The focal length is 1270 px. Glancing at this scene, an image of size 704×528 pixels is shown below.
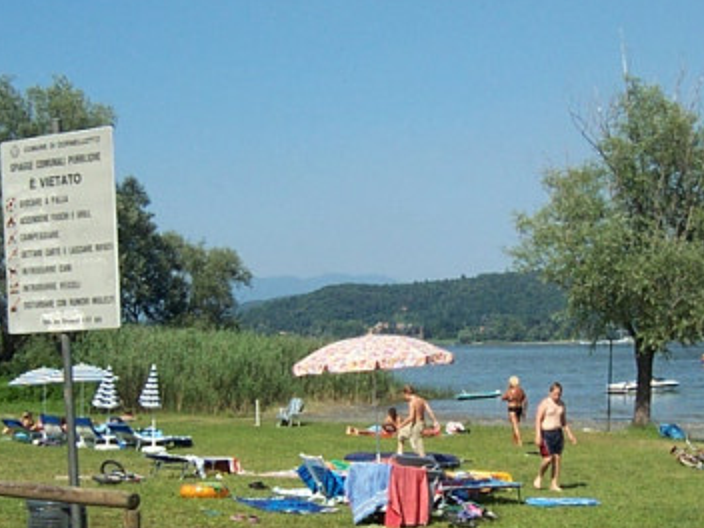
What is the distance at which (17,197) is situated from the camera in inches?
355

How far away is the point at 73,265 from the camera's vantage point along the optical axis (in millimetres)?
8743

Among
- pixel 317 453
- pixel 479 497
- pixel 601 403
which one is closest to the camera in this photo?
pixel 479 497

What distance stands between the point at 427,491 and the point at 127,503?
717 centimetres

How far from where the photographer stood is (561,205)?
31.6 meters

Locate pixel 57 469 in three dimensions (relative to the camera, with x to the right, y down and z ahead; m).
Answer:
(-4.72, 3.29, 20.43)

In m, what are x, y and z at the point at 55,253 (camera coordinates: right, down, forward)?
(-2.03, -0.07, 8.84)

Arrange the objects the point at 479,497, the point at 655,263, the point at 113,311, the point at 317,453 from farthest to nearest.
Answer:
1. the point at 655,263
2. the point at 317,453
3. the point at 479,497
4. the point at 113,311

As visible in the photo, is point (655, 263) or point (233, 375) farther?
point (233, 375)

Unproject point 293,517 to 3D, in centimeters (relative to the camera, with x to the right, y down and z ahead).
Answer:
(-69, 296, 1475)

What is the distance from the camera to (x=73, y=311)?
8.70 m

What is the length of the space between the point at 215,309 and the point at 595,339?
129ft

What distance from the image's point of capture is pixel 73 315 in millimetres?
8689

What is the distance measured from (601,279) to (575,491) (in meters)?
12.9

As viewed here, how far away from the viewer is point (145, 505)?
15595mm

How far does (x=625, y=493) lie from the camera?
17.4m

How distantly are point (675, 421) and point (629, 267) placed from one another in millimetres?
15309

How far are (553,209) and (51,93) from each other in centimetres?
2707

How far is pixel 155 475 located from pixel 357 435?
11.0 meters

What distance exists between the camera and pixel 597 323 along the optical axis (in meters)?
31.8

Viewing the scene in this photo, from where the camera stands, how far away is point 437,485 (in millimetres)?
14855

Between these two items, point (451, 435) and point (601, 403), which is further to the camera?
point (601, 403)

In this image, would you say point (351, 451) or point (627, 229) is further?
point (627, 229)
